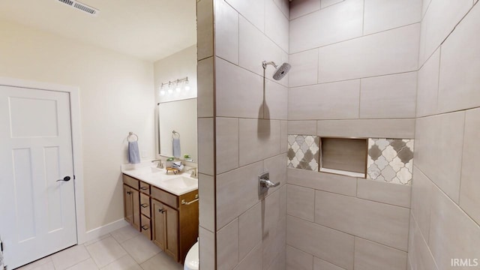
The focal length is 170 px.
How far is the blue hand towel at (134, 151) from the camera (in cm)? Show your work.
Opposite edges: (132, 141), (134, 163)
Physical size: about 33.9 cm
Size in pixels = sqrt((134 - 132)^2 + (163 - 141)^2) = 22 px
Depth = focal length * physical size / size in pixels = 170 * 33.9 / 22 = 262.0 cm
